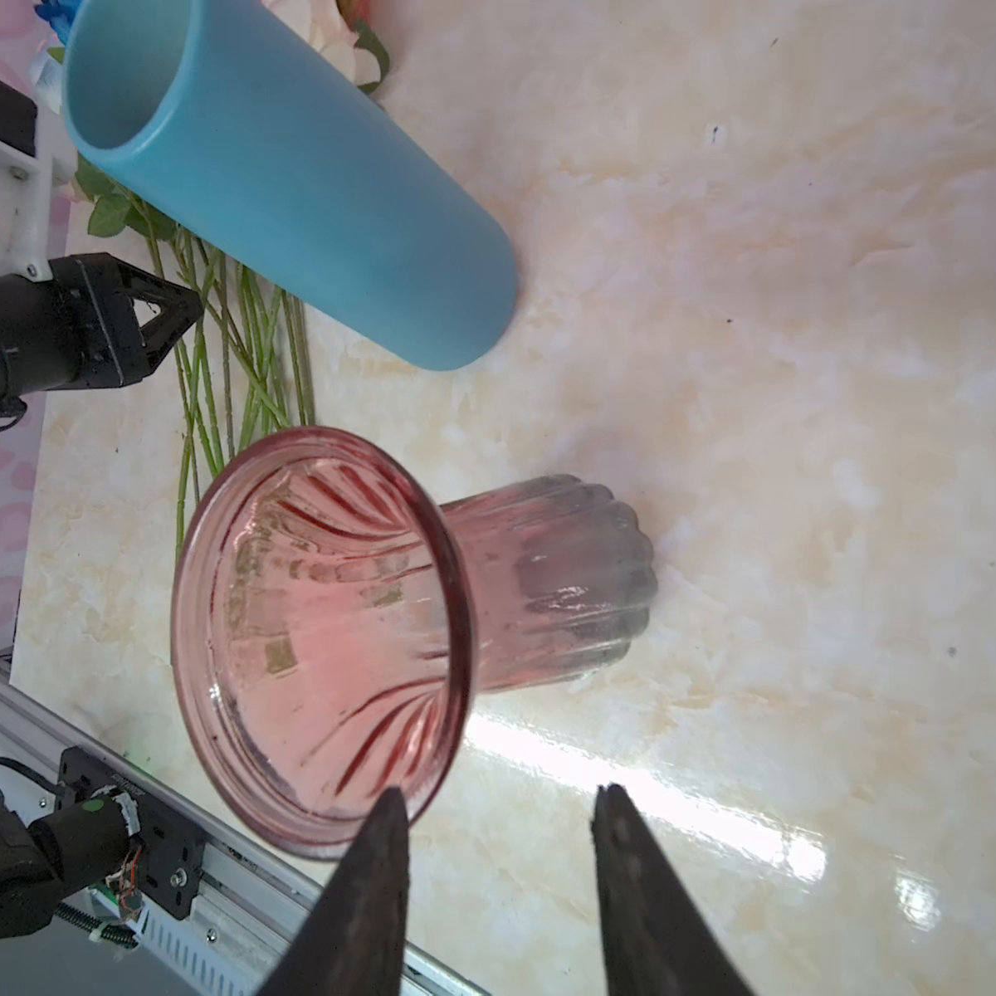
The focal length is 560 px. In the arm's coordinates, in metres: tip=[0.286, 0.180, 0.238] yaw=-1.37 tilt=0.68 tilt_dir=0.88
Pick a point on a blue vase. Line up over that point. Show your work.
Blue vase: pixel (212, 112)
Spot straight below the gripper: (687, 617)
Offset right in the picture ≈ -0.110 m
Offset up in the picture ≈ 0.168 m
Picture right, in the arm's axes = (cos(yaw), sin(yaw)) = (cos(-1.37), sin(-1.37)) = (0.199, -0.980)
Picture up, in the arm's axes = (-sin(yaw), cos(yaw)) = (0.980, 0.199)
Move = offset right · picture right + offset up · picture up = -0.110 · (0.199, -0.980) + 0.168 · (0.980, 0.199) = (0.143, 0.141) m
New position = tip + move = (0.286, 0.180) + (0.143, 0.141) = (0.429, 0.321) m
Distance to move = √(0.143² + 0.141²) = 0.201 m
Lined up before moving (within 0.02 m)? 0.201 ≥ 0.02, so no
